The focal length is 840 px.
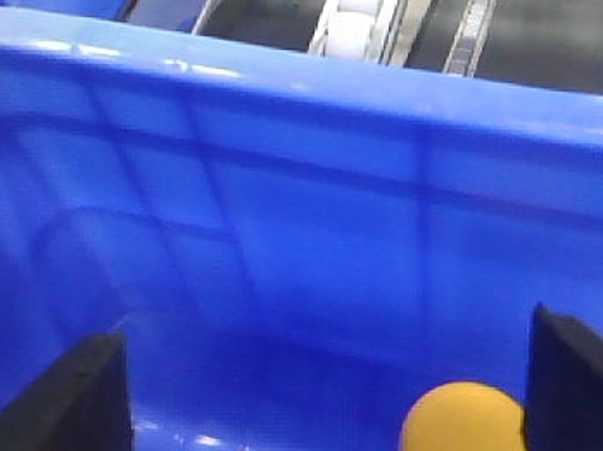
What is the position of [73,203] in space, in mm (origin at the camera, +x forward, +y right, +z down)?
(286, -76, -8)

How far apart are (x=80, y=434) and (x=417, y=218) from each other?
0.485 feet

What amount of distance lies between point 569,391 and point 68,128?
0.184 metres

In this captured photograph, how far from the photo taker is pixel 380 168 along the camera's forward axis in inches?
8.54

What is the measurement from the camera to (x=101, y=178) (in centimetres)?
26.9

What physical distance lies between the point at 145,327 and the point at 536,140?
0.205m

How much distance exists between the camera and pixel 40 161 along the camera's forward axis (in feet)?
0.873

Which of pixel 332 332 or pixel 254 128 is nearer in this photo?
pixel 254 128

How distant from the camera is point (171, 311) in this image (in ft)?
1.138

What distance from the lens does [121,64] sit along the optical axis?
21.6 centimetres

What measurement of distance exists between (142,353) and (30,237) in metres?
0.080

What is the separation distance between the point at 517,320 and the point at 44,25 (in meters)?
0.164

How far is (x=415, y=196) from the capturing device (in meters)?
0.223

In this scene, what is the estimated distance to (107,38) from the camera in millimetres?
220

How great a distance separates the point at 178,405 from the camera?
1.084 feet

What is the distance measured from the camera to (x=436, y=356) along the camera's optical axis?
307mm

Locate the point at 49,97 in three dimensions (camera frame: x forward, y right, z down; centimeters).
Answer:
(23.7, -7.0, -3.6)

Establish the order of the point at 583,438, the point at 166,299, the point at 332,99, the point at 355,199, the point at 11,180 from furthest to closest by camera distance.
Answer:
the point at 166,299 → the point at 11,180 → the point at 355,199 → the point at 332,99 → the point at 583,438

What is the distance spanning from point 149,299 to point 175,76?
0.491 feet

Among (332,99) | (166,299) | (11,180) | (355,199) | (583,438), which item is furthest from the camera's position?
(166,299)

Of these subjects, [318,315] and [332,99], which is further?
[318,315]

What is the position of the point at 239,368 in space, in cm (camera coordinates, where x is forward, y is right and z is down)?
(33.6, -2.4, 5.5)
